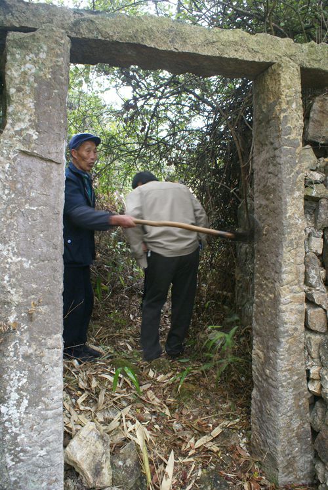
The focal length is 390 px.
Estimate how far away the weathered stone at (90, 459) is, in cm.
227.5
